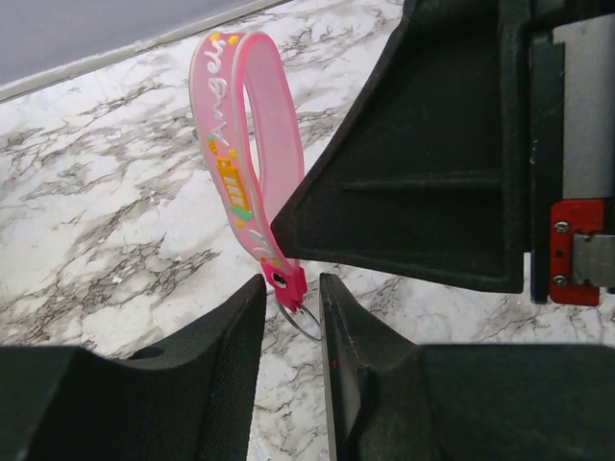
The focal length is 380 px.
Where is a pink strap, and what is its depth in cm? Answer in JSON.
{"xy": [229, 61], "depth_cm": 9.5}
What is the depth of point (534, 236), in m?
0.07
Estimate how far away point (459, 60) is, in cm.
8.5
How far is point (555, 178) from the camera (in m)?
0.07
